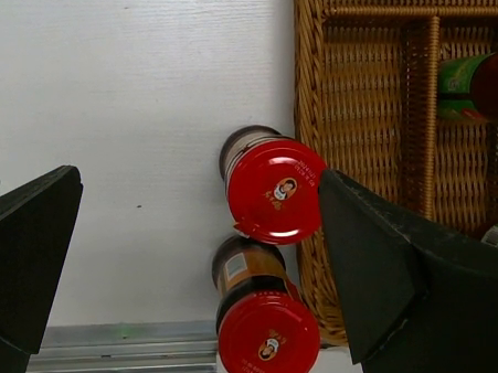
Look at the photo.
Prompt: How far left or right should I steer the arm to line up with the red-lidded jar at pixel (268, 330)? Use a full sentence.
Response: For the fingers to line up with the red-lidded jar at pixel (268, 330), the hand should shift 1.6 inches to the right.

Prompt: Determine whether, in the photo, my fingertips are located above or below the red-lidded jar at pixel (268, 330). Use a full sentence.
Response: The fingertips appear above the red-lidded jar at pixel (268, 330) in the photo.

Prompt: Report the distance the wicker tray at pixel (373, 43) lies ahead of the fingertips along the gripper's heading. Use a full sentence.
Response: Counting only the direction the gripper points, the wicker tray at pixel (373, 43) is ahead of the jaw tips by 8.9 inches.

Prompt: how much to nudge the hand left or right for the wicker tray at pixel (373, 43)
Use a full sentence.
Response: The left/right gap between the gripper fingers and the wicker tray at pixel (373, 43) measures 5.9 inches to the right.

